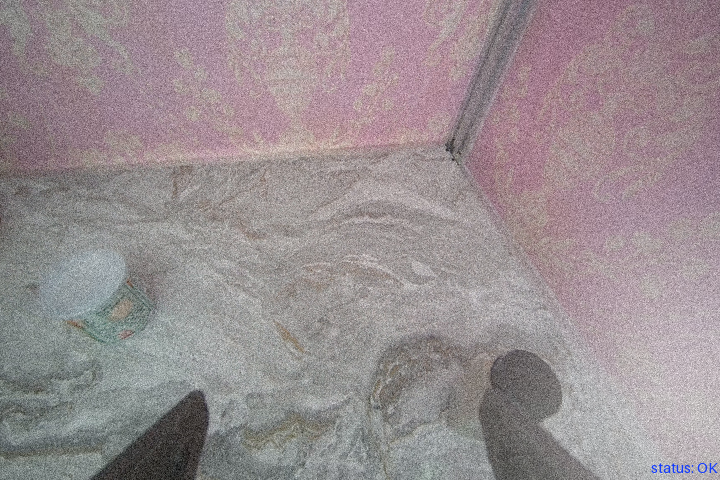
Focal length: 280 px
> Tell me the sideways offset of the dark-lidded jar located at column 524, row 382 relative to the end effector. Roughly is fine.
126 mm right.
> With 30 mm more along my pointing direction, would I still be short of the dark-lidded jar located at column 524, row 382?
Yep.
